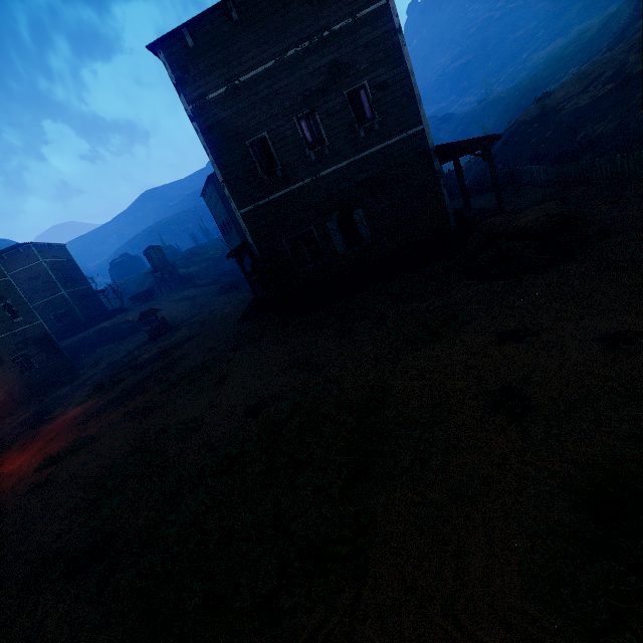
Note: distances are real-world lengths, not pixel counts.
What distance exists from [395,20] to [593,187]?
10.1 m

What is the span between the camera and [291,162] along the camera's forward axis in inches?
491

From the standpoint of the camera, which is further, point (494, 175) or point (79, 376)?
point (79, 376)

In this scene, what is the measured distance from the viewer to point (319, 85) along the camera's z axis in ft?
38.0

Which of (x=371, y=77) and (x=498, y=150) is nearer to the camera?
(x=371, y=77)

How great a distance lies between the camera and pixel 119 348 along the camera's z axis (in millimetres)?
30797

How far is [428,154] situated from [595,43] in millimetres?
64132

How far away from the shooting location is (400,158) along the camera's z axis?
40.3 ft

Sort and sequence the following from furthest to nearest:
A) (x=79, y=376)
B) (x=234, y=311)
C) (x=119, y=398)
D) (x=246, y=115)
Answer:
(x=79, y=376) > (x=234, y=311) > (x=119, y=398) > (x=246, y=115)

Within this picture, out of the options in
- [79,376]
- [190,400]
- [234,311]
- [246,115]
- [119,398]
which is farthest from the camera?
[79,376]

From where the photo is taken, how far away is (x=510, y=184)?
21438mm

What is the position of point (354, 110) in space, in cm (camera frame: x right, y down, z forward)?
(121, -785, 1194)

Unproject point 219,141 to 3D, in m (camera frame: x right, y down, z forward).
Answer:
(-3.91, -6.91, 12.32)

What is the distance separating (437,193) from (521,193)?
27.6 feet

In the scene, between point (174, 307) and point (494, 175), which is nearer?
point (494, 175)

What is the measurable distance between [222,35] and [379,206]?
8.05m

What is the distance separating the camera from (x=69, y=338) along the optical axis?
3775cm

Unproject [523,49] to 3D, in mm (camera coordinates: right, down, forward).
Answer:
(49785, -66833, 79062)

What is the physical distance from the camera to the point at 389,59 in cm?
1124

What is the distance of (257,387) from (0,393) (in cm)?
2344

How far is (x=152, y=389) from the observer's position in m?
13.8

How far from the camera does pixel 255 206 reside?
515 inches

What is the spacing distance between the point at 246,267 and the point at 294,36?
27.9m
